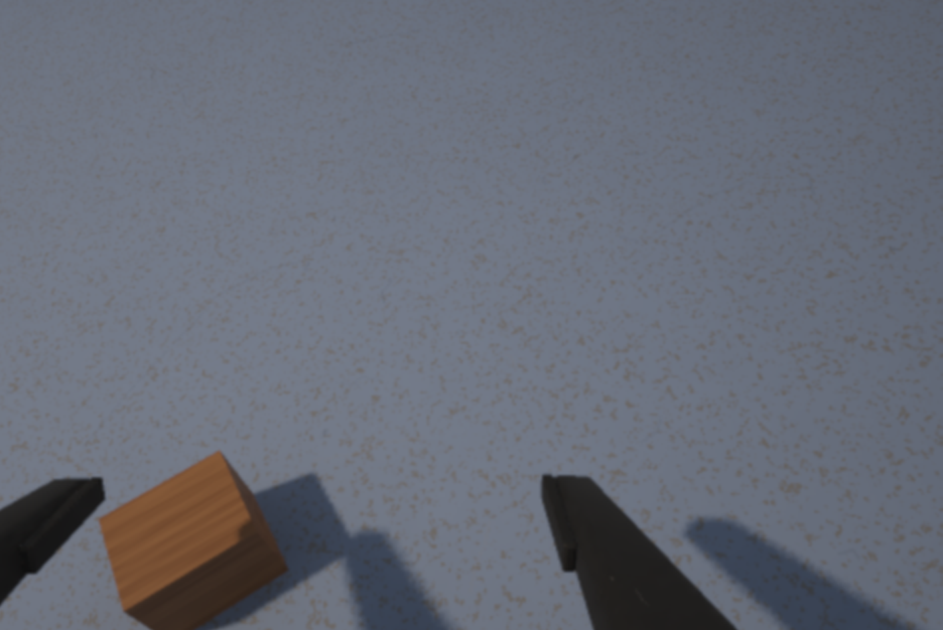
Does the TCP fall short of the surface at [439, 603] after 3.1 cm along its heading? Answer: Nope
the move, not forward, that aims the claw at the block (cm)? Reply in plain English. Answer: Shift it 3.0 cm to the left and 2.2 cm down.
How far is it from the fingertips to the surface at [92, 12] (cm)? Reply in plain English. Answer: Around 38.2 cm to the surface at [92, 12].
